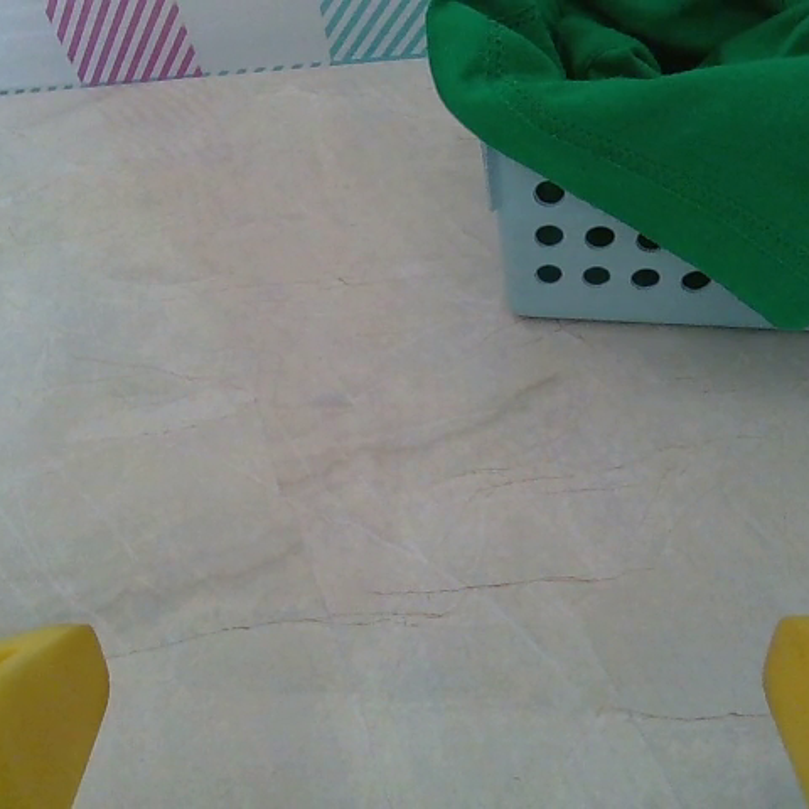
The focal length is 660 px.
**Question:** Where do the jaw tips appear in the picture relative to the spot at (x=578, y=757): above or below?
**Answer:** above

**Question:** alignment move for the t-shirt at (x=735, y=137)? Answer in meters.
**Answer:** right: 0.069 m, up: 0.061 m

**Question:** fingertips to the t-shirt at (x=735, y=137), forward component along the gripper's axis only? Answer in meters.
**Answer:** 0.094 m

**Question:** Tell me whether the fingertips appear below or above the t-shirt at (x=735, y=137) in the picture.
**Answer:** below

